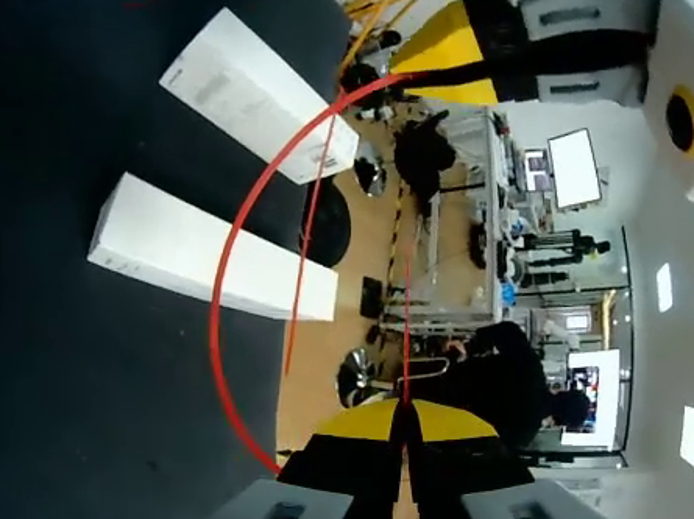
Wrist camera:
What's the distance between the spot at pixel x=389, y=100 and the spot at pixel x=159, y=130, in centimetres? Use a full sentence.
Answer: The spot at pixel x=389, y=100 and the spot at pixel x=159, y=130 are 226.2 cm apart.
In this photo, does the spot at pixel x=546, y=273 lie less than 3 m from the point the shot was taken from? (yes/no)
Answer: no
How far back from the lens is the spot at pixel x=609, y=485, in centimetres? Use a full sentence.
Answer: The camera sees the spot at pixel x=609, y=485 at a depth of 236.4 cm.
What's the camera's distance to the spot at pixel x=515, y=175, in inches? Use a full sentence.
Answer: The camera is separated from the spot at pixel x=515, y=175 by 82.9 in.
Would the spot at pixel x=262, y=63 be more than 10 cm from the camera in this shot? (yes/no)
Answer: yes
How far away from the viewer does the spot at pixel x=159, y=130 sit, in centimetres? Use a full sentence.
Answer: The depth of the spot at pixel x=159, y=130 is 33.3 cm.
